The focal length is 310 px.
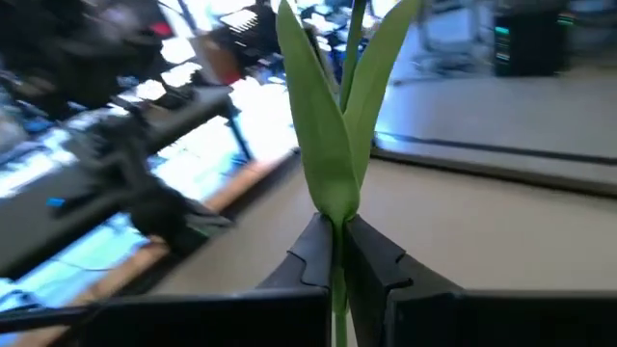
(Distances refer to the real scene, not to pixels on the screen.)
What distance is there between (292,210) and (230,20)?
1.947 meters

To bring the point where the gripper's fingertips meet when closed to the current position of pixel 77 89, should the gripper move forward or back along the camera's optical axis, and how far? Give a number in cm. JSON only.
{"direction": "forward", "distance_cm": 19.9}

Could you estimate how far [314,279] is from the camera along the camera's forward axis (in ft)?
0.203

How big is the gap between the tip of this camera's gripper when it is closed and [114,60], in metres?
0.338

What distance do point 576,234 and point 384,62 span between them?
16.32 inches

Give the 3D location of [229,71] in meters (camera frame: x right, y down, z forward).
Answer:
(-0.597, -0.718, 2.202)

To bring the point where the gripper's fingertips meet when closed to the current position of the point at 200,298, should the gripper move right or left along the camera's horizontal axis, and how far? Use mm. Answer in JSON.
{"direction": "left", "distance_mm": 23}

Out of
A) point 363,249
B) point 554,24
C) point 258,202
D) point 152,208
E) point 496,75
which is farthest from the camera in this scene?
point 496,75

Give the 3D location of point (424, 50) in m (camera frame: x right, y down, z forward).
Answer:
(1.238, -1.380, 3.497)

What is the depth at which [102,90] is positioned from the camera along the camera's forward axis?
32.3 centimetres

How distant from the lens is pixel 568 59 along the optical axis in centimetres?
250.8

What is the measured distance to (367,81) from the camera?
10.4 cm

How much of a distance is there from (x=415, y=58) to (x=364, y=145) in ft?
12.718

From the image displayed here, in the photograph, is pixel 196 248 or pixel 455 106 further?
pixel 455 106

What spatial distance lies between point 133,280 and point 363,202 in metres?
0.434

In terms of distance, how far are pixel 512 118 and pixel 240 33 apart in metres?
1.982

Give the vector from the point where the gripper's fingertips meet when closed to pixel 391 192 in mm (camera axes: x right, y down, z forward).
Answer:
(126, 15, 442)

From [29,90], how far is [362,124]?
1.110ft

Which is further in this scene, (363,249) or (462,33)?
(462,33)

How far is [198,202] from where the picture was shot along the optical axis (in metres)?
0.684

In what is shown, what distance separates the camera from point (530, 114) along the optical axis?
2.123 metres

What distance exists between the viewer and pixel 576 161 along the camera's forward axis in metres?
1.651

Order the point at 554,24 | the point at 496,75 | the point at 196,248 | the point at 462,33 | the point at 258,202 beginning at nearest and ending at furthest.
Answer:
the point at 196,248
the point at 258,202
the point at 554,24
the point at 496,75
the point at 462,33

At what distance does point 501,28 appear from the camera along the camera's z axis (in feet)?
8.611

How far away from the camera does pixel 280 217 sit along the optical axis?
586 mm

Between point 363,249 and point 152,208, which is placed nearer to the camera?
point 363,249

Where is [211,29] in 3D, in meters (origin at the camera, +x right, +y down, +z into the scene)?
(-0.684, -0.958, 2.066)
